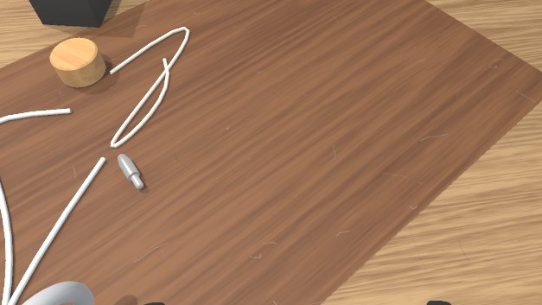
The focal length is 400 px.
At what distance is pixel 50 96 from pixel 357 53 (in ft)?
0.90

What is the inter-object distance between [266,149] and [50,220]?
0.16 meters

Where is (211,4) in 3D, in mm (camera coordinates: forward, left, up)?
(408, 61, 152)

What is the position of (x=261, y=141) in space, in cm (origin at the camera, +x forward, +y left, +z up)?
(31.6, 0.8, 0.9)

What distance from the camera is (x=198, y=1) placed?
0.41 metres

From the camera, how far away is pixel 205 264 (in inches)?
10.34

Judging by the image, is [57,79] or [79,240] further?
[57,79]

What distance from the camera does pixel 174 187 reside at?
29.4cm

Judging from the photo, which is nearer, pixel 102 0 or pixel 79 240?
pixel 79 240

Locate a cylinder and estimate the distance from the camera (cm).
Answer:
[78,62], 32.9 cm

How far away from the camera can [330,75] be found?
35.6cm

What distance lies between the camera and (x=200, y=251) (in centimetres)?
26.7

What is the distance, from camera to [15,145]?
1.025 ft

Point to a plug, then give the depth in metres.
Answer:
(130,170), 0.290 metres

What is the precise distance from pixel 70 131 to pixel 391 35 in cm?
30.1

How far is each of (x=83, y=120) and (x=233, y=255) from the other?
0.561 feet

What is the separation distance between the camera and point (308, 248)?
0.27 meters

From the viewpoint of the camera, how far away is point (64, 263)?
26.2 cm

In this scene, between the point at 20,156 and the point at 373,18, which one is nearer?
the point at 20,156
